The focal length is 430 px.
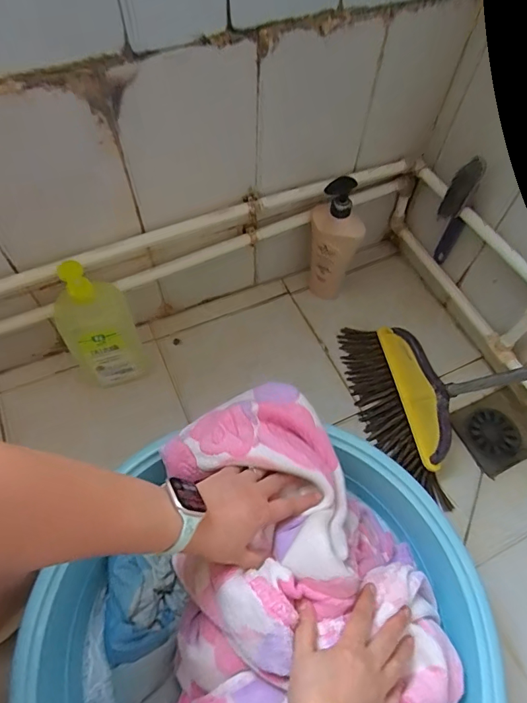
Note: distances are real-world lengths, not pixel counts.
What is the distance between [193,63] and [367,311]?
1.876 ft

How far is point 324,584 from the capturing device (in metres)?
0.454

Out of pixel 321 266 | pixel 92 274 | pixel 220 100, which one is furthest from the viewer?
pixel 321 266

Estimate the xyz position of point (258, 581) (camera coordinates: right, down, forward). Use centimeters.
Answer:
(-0.5, 24.1, 45.3)

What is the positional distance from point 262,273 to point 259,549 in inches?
23.11

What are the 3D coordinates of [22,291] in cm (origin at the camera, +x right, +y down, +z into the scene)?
(-36.4, -9.1, 65.3)

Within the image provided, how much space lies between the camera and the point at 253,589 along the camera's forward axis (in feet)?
1.463

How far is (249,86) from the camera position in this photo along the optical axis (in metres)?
0.622

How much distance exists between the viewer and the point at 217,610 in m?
0.452

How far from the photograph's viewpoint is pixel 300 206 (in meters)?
0.781

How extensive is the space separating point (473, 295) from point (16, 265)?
0.803 metres

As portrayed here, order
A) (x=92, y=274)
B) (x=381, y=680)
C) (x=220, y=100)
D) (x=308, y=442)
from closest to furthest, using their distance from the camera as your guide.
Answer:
(x=381, y=680) → (x=308, y=442) → (x=220, y=100) → (x=92, y=274)

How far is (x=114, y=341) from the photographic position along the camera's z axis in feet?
2.235

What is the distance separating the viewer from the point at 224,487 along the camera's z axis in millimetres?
476

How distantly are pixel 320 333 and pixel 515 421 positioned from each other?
1.314 feet

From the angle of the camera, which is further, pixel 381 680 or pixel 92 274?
pixel 92 274

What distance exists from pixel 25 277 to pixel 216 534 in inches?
18.47

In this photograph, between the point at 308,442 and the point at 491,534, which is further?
the point at 491,534

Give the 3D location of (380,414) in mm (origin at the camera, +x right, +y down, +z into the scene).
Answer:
(215, 116, 794)

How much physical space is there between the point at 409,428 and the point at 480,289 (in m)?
0.308

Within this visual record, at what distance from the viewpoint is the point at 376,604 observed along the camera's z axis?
0.489 metres

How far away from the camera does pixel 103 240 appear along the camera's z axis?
25.80 inches
